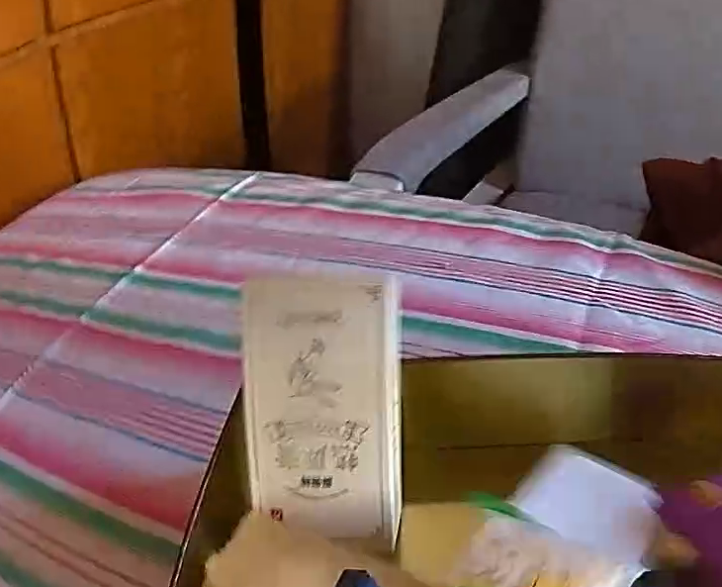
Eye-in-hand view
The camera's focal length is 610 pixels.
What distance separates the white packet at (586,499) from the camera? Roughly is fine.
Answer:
Its depth is about 21cm.
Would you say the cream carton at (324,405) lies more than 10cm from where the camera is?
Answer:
Yes
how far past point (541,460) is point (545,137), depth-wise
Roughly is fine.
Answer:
Point (545,137) is farther by 64cm.
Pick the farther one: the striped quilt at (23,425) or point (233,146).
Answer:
Point (233,146) lies farther out.
